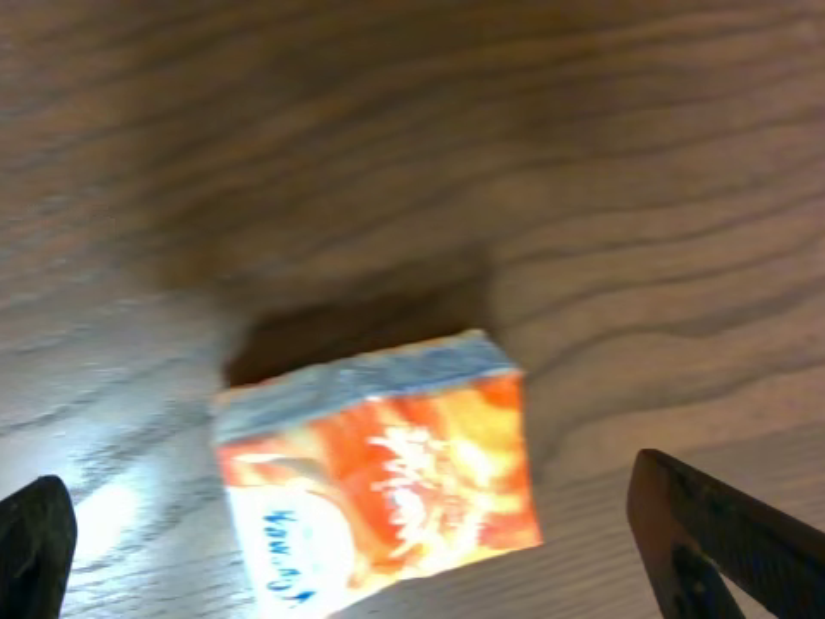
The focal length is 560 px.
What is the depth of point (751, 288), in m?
0.161
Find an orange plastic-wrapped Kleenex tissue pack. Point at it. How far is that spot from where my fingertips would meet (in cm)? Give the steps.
Where the fingertips would meet: pixel (334, 512), depth ~ 9.5 cm
Orange plastic-wrapped Kleenex tissue pack: pixel (372, 456), depth ~ 12.4 cm
Ahead = object depth - fingertip depth = 12.4 - 9.5 = 2.9 cm
Right of the fingertips ~ 0.8 cm
Down from the fingertips ~ -0.2 cm
Straight-line distance = sqrt(ahead**2 + right**2 + down**2) = sqrt(2.9**2 + 0.8**2 + (-0.2)**2) = 3.0 cm
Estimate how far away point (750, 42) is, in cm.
14.4
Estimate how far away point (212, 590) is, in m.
0.161
